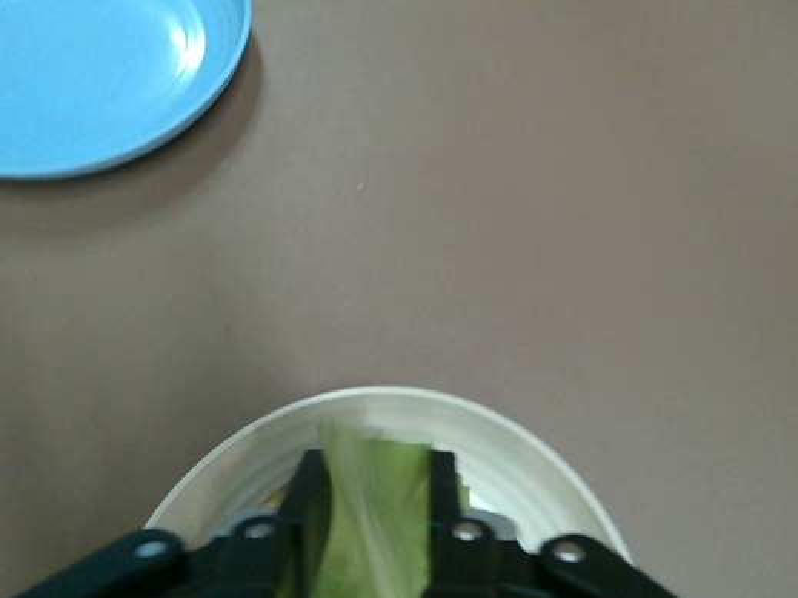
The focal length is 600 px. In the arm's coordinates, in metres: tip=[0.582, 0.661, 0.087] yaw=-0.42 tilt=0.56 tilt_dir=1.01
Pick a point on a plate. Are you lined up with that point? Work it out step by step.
Plate: at (88, 22)
Where the gripper would land: (380, 499)
Offset right in the image ≈ -0.170 m
Offset up in the image ≈ 0.261 m
Image right, in the arm's axes = (cos(yaw), sin(yaw)) = (cos(-0.42), sin(-0.42)) = (0.913, -0.408)
Image up, in the arm's axes = (-sin(yaw), cos(yaw)) = (0.408, 0.913)
Move = offset right × image right + offset up × image up = -0.170 × (0.913, -0.408) + 0.261 × (0.408, 0.913) = (-0.049, 0.308) m
Target = tip + move = (0.582, 0.661) + (-0.049, 0.308) = (0.533, 0.969) m
Length of the move = √((-0.049)² + 0.308²) = 0.312 m
Lined up (within 0.02 m)? 0.312 ≥ 0.02, so no
